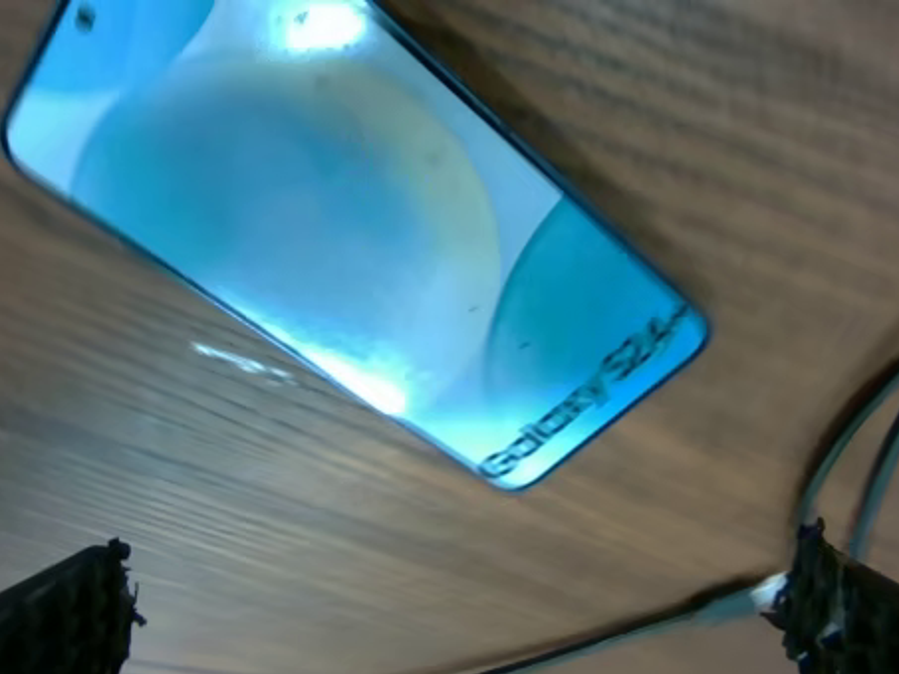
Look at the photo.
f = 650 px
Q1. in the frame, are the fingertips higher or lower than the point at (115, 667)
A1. higher

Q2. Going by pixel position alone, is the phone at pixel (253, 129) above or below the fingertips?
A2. above

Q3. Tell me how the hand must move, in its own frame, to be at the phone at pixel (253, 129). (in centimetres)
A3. 3.7 cm to the left; 5.6 cm up; 6.9 cm forward

